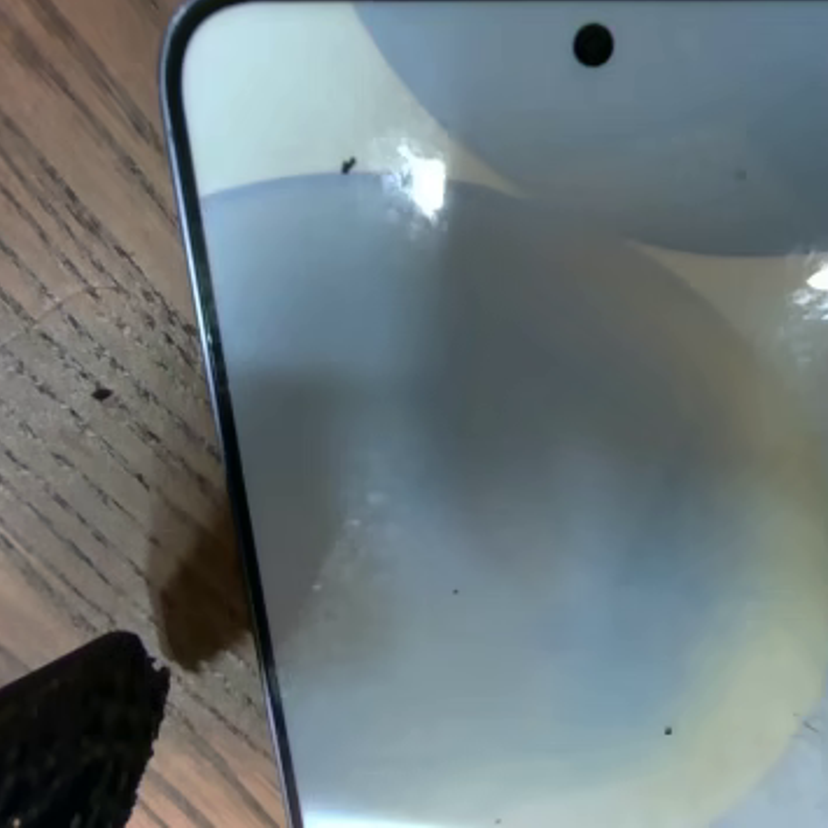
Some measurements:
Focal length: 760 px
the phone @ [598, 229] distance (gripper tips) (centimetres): 5.7
